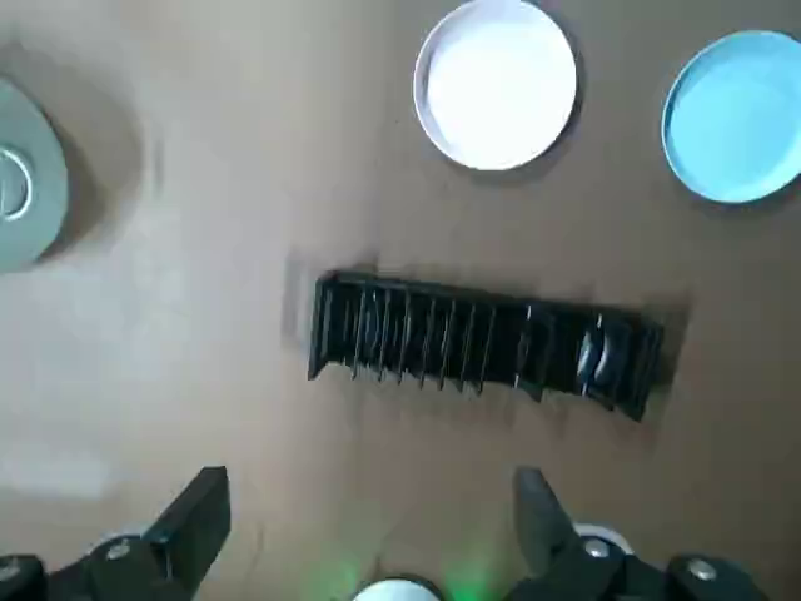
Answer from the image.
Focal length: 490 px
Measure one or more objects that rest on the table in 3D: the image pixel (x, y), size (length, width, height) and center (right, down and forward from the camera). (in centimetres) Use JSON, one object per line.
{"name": "black plastic dish rack", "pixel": [461, 337], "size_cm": [40.3, 12.4, 5.9], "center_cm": [9.9, 4.9, 59.7]}

